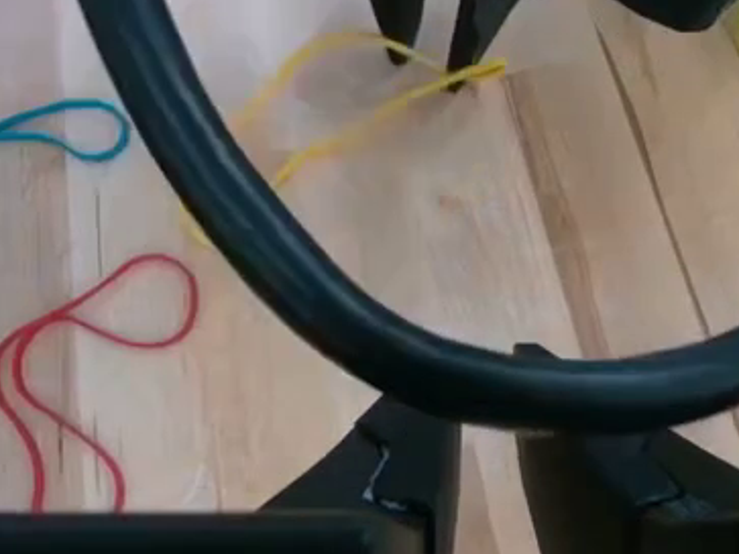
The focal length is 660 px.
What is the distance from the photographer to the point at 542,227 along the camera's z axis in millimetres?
241

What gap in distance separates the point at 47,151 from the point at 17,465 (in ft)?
0.397

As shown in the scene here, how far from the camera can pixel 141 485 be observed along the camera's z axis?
23.4cm

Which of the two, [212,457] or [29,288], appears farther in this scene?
[29,288]

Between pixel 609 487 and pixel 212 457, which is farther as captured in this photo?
pixel 212 457

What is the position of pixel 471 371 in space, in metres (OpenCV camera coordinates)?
(0.009, 0.008, 0.055)

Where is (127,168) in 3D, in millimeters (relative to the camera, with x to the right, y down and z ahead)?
(-94, -43, 271)

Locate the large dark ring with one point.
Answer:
(298, 251)

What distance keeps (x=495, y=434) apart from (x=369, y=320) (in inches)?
7.07

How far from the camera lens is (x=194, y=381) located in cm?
24.2

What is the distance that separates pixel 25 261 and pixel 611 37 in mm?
246

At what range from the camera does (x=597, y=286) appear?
9.12 inches

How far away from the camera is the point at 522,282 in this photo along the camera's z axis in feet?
0.774

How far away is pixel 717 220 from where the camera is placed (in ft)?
0.761

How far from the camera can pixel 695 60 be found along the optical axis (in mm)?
251

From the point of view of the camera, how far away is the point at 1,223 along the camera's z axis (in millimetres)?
271

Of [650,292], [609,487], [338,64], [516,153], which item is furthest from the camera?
[338,64]
